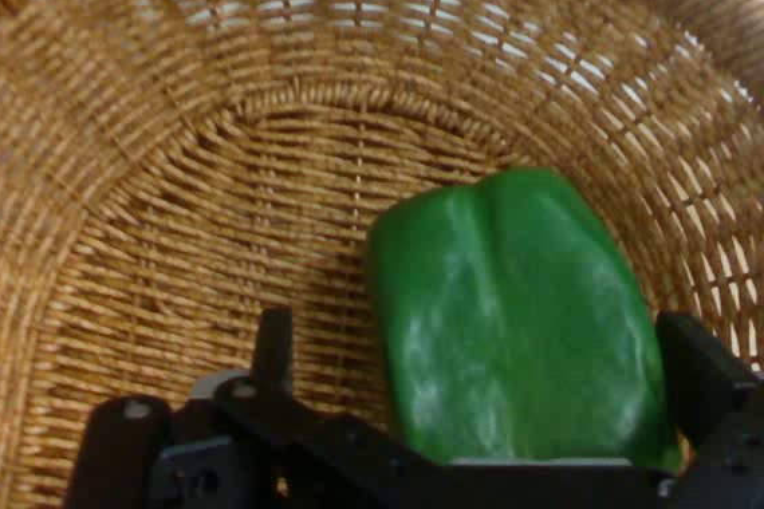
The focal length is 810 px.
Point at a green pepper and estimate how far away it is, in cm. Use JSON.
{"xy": [516, 314], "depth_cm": 17.7}
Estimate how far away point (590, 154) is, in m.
0.238
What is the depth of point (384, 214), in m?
0.203
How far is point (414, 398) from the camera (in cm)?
17.4
